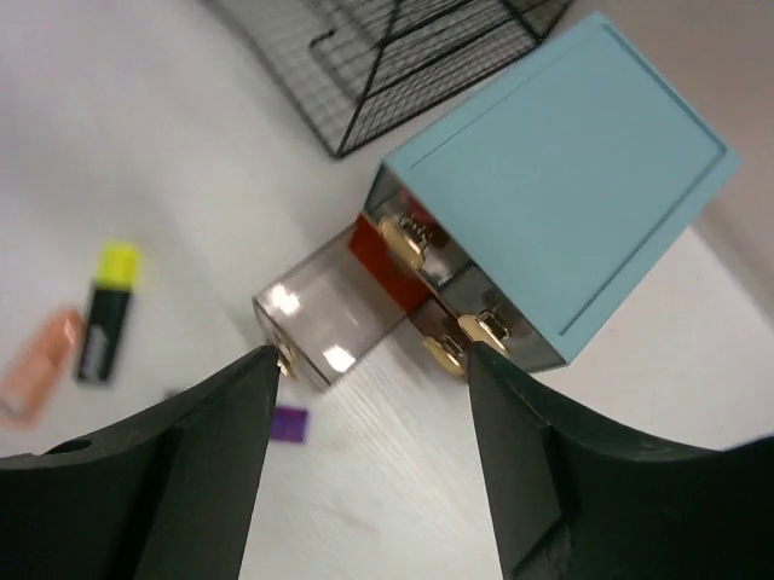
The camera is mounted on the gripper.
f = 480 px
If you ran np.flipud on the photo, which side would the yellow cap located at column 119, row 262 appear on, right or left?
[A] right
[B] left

B

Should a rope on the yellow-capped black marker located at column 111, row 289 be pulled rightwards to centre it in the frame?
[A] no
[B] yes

B

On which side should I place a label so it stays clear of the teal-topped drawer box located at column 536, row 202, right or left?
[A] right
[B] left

B

